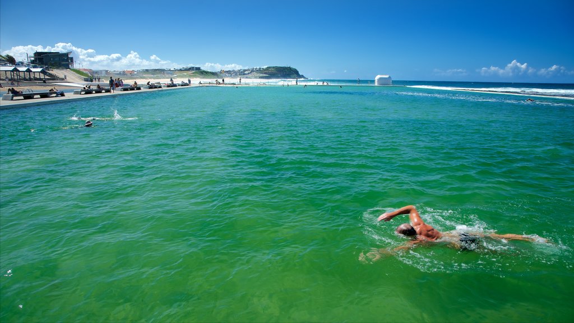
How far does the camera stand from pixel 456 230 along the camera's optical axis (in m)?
7.76

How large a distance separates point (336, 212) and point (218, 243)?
360 centimetres

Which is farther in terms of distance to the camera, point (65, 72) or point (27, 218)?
point (65, 72)

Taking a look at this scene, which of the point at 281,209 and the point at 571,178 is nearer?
the point at 281,209

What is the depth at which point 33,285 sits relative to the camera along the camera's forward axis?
5961 mm

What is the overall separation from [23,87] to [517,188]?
62.8 m

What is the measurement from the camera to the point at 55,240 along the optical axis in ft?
24.6

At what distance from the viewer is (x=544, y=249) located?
705 cm

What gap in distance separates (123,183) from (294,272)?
8.25 m

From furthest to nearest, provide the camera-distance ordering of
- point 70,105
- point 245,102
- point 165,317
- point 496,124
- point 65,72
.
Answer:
point 65,72
point 245,102
point 70,105
point 496,124
point 165,317

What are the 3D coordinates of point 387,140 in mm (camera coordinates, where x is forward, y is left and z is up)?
(18578, -6460, 1350)

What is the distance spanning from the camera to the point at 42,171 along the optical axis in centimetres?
1233

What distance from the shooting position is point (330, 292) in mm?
5680

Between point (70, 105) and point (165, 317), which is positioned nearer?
point (165, 317)

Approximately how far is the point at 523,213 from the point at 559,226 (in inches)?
34.7

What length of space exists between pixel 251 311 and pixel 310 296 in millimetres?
1160

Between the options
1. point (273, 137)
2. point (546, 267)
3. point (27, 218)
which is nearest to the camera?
point (546, 267)

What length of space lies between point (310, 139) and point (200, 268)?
13.4m

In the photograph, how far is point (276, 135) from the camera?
20.1 meters

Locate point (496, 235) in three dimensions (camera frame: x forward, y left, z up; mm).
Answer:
(7363, -5342, -1876)

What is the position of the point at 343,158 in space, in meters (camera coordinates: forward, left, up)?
(14.48, -2.85, 0.15)

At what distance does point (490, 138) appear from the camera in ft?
63.4

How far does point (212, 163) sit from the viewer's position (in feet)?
44.9
